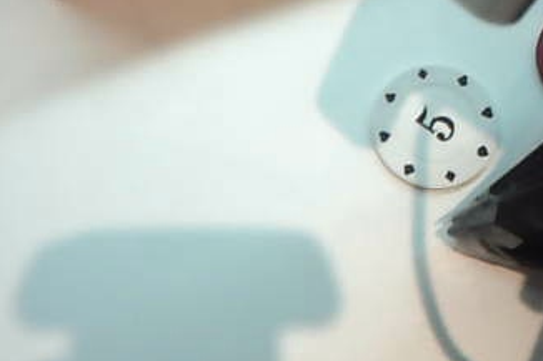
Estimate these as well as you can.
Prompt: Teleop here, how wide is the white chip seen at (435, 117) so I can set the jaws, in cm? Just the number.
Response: 3.8

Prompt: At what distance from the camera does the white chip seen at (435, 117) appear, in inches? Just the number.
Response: 9.1

